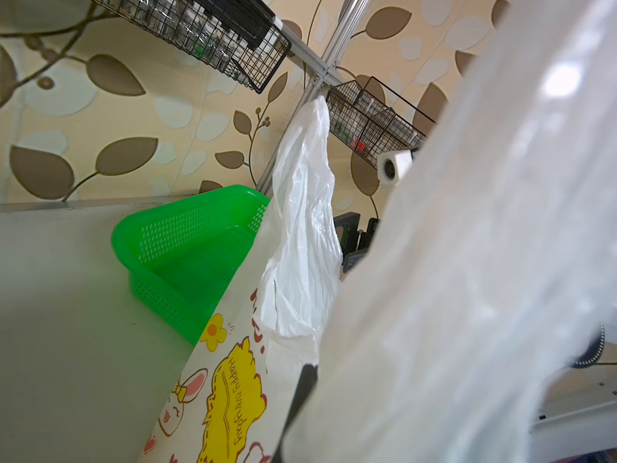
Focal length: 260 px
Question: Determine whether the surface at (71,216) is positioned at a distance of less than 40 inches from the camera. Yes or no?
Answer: Yes.

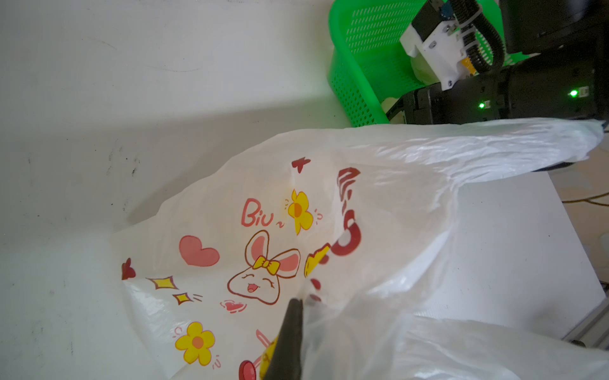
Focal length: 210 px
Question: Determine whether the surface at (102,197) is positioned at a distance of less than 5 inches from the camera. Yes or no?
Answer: No.

